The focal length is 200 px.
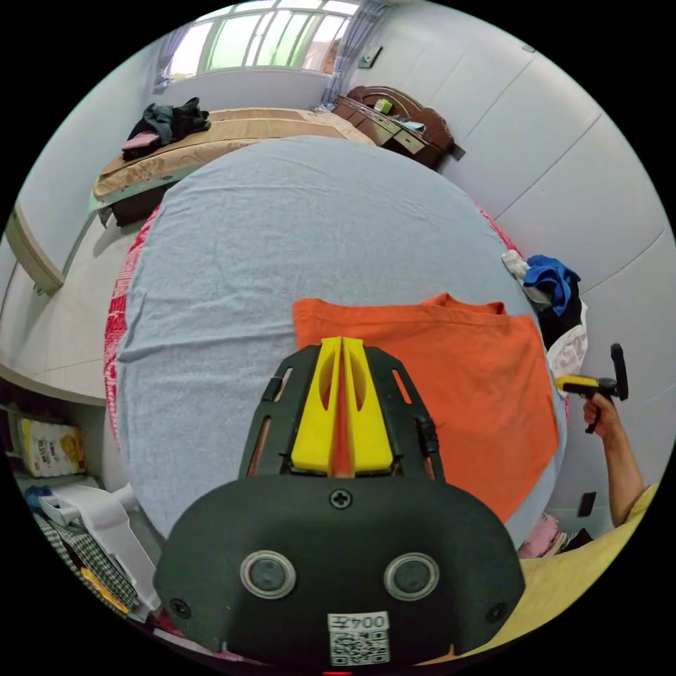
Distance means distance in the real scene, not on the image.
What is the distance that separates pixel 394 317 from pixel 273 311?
0.177 meters

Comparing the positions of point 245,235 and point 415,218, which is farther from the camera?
point 415,218

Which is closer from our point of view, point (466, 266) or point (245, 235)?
point (245, 235)

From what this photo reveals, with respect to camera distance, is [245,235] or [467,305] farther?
[467,305]

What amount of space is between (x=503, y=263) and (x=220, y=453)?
1.006 meters

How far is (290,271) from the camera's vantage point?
0.280 m

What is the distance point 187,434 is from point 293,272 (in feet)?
0.842

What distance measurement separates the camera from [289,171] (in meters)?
0.375

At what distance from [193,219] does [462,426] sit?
0.592m

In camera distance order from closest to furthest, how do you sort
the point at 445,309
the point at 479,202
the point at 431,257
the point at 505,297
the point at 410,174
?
the point at 445,309, the point at 431,257, the point at 505,297, the point at 410,174, the point at 479,202

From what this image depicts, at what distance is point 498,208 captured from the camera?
0.896m

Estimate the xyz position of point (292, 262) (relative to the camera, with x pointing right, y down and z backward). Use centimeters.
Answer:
(-7.6, -12.7, -28.6)

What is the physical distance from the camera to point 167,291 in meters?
0.209

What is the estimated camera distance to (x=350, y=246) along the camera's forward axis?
0.335 metres

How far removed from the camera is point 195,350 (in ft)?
0.666

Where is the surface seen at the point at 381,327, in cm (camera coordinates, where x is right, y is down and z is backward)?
(5.7, -2.6, -28.5)

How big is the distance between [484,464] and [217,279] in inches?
21.22

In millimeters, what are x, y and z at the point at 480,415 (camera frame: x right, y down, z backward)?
(256, 131, -301)

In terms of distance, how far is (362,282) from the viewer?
314mm

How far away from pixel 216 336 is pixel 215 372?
1.77 inches

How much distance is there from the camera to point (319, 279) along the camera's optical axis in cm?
29.1

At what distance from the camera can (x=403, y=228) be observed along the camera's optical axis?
1.364 feet

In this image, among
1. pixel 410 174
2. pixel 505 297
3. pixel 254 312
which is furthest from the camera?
pixel 410 174
